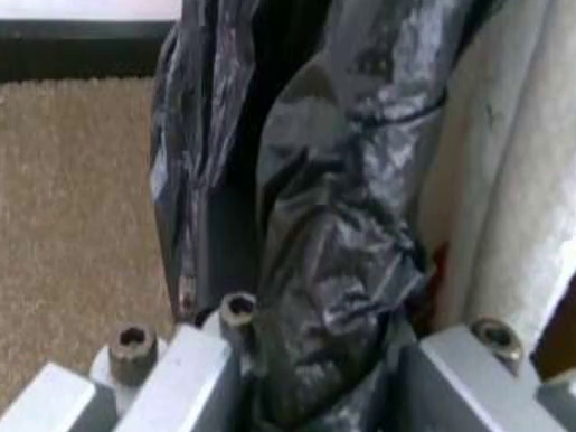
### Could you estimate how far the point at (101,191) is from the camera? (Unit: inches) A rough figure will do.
15 in

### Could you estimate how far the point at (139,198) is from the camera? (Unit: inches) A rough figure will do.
16 in

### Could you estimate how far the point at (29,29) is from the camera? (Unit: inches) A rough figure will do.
14 in

